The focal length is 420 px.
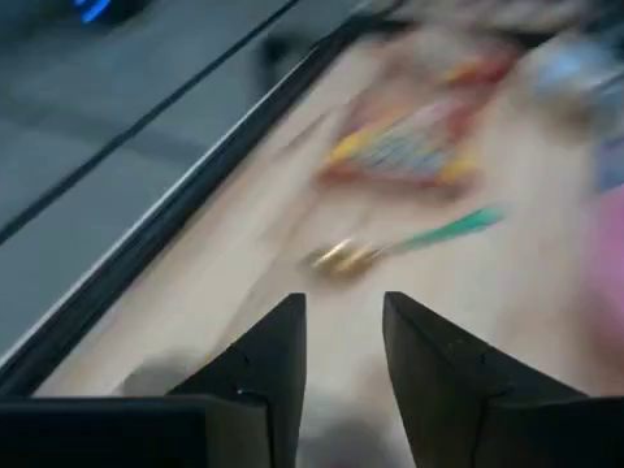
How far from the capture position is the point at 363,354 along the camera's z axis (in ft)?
0.922

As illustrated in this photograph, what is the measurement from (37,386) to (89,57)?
312.6 centimetres

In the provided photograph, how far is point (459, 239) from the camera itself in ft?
1.123

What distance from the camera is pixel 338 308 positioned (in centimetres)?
30.7

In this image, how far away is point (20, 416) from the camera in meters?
0.034

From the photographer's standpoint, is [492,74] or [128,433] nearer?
[128,433]

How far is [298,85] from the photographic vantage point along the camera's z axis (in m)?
0.530

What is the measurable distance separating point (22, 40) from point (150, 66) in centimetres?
125.3

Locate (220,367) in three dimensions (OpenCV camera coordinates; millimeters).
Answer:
(-14, 21, 66)

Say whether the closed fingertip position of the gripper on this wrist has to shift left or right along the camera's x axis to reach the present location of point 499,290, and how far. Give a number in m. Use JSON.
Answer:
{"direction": "right", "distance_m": 0.127}

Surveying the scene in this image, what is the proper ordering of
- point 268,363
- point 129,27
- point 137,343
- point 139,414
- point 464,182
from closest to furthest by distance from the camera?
point 139,414, point 268,363, point 137,343, point 464,182, point 129,27

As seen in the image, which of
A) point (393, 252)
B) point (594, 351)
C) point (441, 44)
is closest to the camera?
point (594, 351)

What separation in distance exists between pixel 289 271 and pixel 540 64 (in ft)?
1.141

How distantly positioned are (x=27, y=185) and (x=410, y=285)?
212.7 cm

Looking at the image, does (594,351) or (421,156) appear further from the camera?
(421,156)

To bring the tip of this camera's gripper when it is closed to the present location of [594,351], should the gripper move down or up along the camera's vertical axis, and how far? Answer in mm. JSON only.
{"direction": "down", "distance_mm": 56}

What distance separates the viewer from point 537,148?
1.362ft

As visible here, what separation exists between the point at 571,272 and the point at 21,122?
2.761 meters

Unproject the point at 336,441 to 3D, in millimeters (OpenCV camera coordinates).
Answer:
(14, 121, 244)

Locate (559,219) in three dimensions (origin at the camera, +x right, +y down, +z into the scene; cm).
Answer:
(20.7, -1.2, 34.9)

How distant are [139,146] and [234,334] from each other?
1994mm

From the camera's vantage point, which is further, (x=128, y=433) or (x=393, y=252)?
(x=393, y=252)

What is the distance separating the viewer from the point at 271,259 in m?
0.344

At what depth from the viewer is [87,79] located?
2.592m

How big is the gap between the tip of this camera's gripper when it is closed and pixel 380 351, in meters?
0.185

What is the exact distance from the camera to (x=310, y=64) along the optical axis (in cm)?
55.5

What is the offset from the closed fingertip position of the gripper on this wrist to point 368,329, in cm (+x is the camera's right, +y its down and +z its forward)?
(2.9, 4.7, 18.4)
